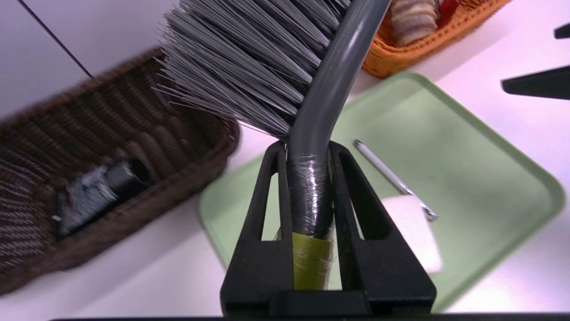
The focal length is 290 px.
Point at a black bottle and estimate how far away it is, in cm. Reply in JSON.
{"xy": [113, 183], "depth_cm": 33.9}
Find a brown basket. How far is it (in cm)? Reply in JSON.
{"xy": [109, 121], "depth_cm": 39.4}
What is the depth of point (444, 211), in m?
0.340
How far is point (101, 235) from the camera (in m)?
0.271
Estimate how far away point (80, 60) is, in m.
0.334
